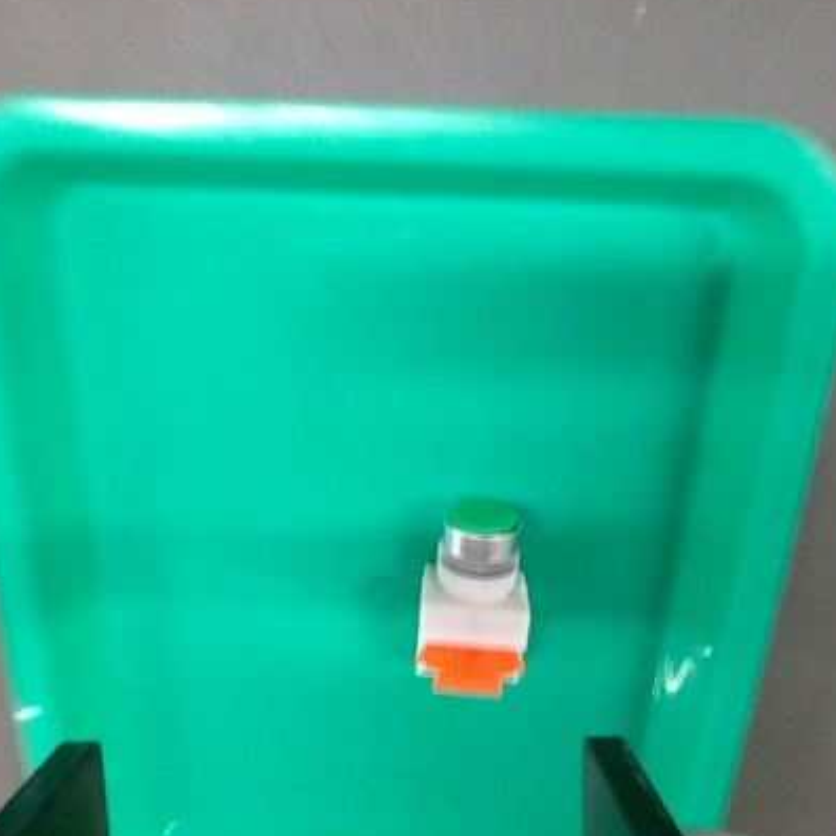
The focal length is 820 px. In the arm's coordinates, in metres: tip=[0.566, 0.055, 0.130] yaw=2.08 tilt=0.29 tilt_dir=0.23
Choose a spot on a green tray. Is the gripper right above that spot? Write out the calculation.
Green tray: pixel (254, 336)
Going straight down, the gripper lands at: (399, 523)
Offset right in the picture ≈ -0.046 m
Offset up in the picture ≈ 0.067 m
Picture right, in the arm's axes = (cos(yaw), sin(yaw)) = (cos(2.08), sin(2.08)) = (-0.487, 0.873)
Picture up, in the arm's axes = (-sin(yaw), cos(yaw)) = (-0.873, -0.487)
Move = offset right × picture right + offset up × picture up = -0.046 × (-0.487, 0.873) + 0.067 × (-0.873, -0.487) = (-0.036, -0.073) m
Target = tip + move = (0.566, 0.055) + (-0.036, -0.073) = (0.530, -0.018) m
Length of the move = √((-0.036)² + (-0.073)²) = 0.081 m
Lined up (within 0.02 m)? 0.081 ≥ 0.02, so no
